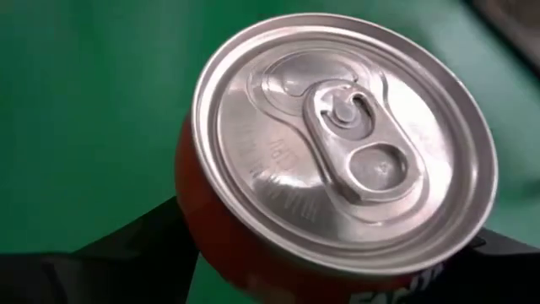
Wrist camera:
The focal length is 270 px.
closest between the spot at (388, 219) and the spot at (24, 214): the spot at (388, 219)
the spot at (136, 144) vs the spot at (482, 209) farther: the spot at (136, 144)
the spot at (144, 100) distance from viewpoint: 0.247 m
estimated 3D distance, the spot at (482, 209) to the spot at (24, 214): 0.240 m
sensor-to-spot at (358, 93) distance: 0.073 m
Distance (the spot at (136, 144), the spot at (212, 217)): 0.186 m
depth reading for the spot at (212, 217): 0.063 m
